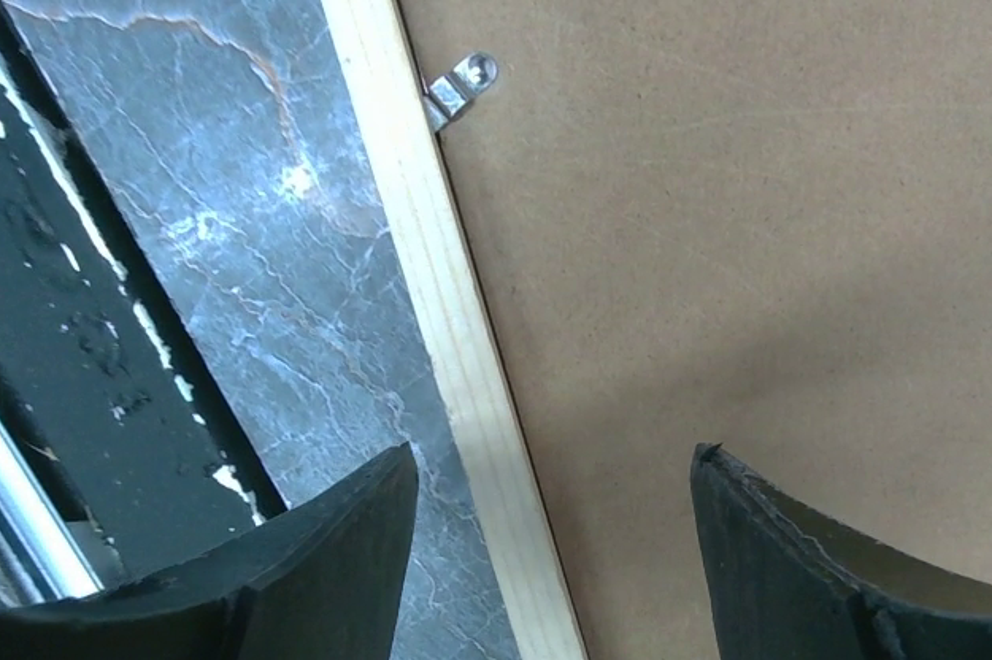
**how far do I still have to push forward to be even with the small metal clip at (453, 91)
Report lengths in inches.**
2.6 in

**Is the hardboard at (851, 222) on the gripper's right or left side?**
right

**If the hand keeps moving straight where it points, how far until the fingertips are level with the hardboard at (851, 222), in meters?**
0.057 m

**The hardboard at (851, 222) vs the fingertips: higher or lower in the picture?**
higher

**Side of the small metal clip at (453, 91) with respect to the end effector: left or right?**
left

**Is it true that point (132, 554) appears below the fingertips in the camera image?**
yes

